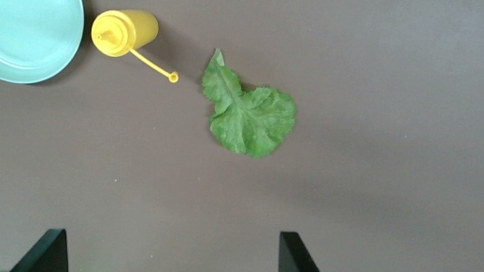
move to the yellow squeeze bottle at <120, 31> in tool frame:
Left: 6.8 centimeters, up: 11.3 centimeters, forward: 21.5 centimeters.
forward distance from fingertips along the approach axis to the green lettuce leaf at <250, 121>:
36.4 centimeters.
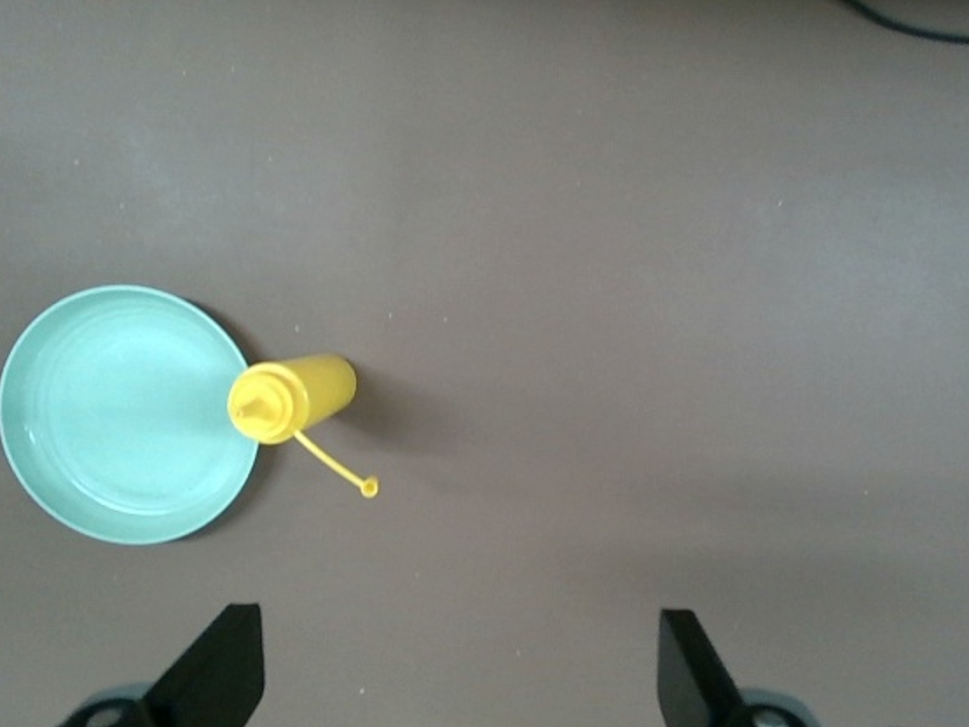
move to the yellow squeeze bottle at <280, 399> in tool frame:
Left: 11.9 centimeters, up: 2.1 centimeters, forward: 22.8 centimeters.
